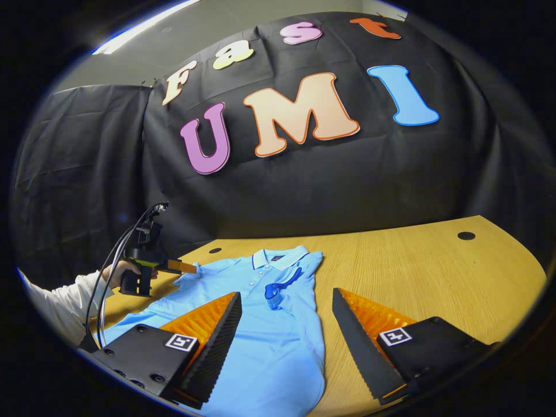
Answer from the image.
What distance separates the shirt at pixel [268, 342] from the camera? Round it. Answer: 0.20 m, roughly.
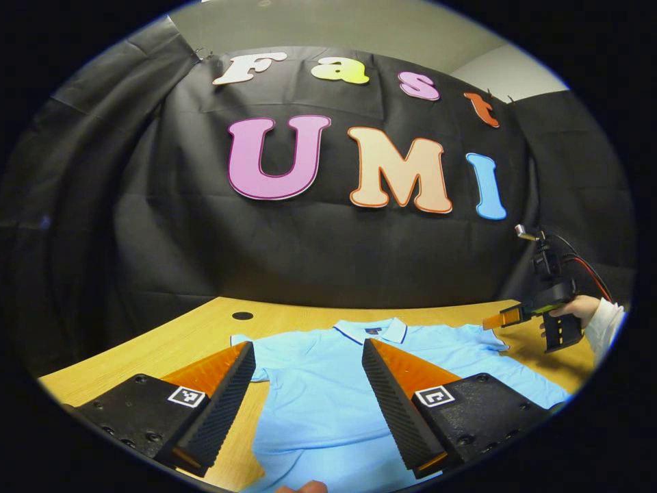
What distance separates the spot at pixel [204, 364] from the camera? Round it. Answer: 0.09 m, roughly.
